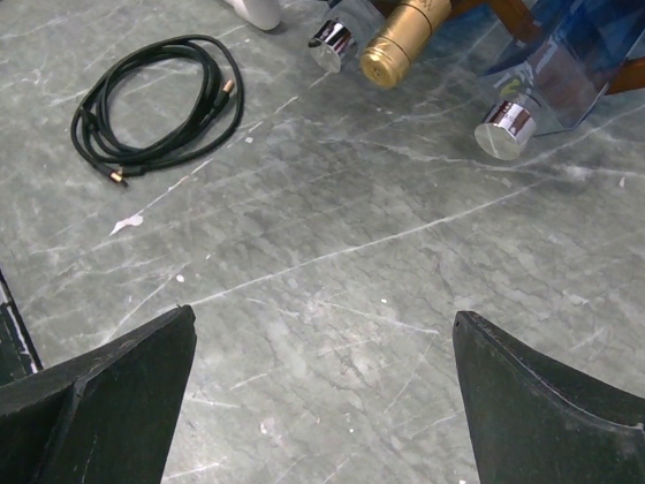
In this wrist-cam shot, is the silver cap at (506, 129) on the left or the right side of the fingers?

right

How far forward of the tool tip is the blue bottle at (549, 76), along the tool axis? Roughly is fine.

~8 inches

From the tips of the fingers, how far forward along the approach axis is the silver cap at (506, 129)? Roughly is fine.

~7 inches

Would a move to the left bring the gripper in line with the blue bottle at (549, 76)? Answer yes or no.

no

